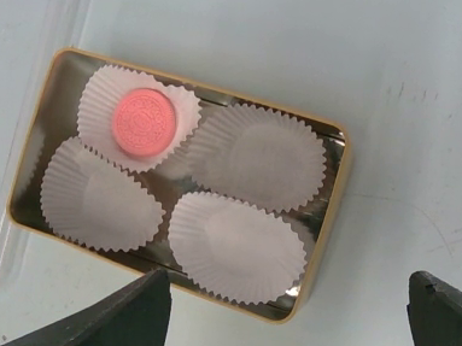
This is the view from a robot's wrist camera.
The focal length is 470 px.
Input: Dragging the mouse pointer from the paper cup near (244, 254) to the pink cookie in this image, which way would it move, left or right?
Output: left
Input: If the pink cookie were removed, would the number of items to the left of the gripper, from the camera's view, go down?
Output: yes
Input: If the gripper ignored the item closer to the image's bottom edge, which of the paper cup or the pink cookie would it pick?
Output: the pink cookie
